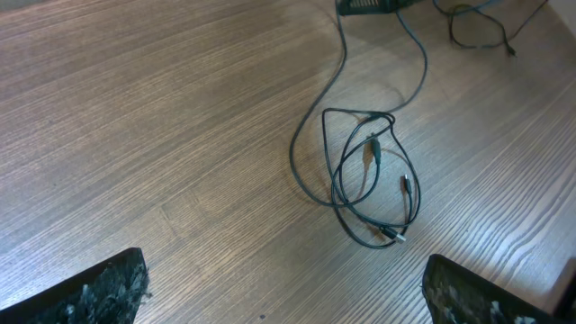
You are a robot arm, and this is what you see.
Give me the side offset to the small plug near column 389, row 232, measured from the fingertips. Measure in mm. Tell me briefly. It's 136 mm to the right.
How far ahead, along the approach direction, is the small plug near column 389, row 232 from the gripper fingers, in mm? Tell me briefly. 241 mm forward.
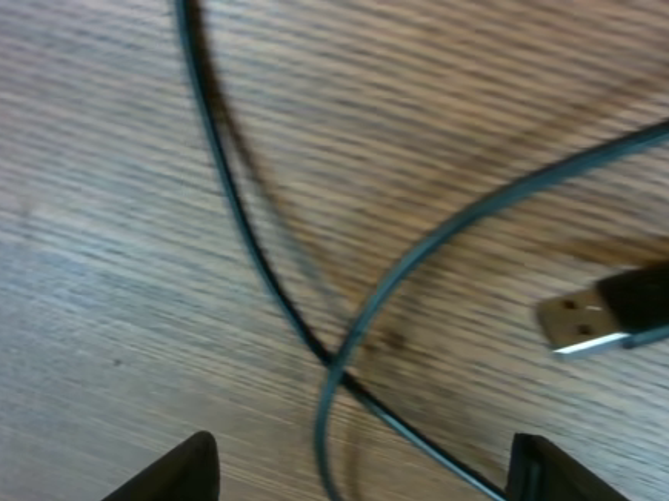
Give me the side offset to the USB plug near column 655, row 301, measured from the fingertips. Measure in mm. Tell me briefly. It's 51 mm to the right.
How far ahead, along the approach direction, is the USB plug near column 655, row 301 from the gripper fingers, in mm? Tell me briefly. 8 mm forward.
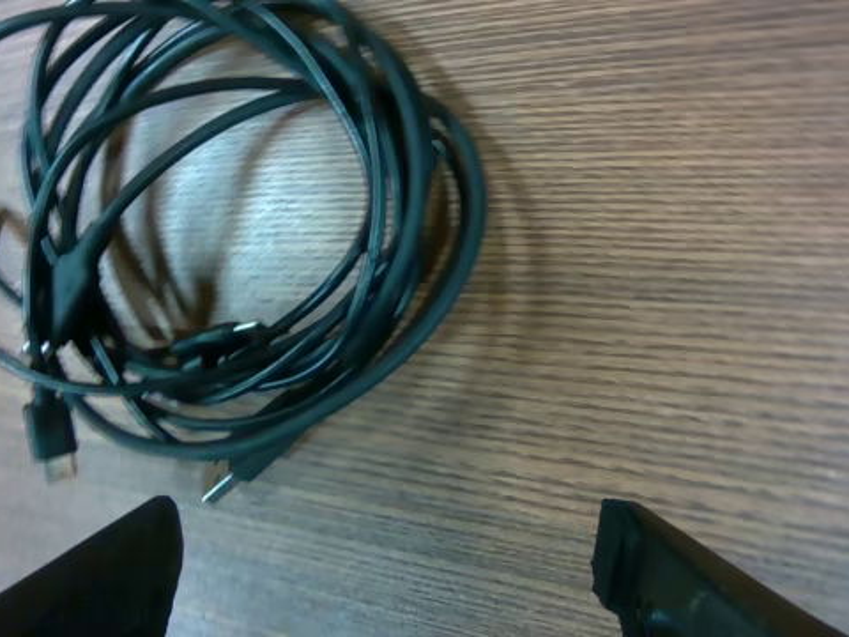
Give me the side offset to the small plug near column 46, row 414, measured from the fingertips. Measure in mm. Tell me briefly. It's 93 mm to the left.
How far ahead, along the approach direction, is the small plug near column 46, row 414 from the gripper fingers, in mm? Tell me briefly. 54 mm forward.
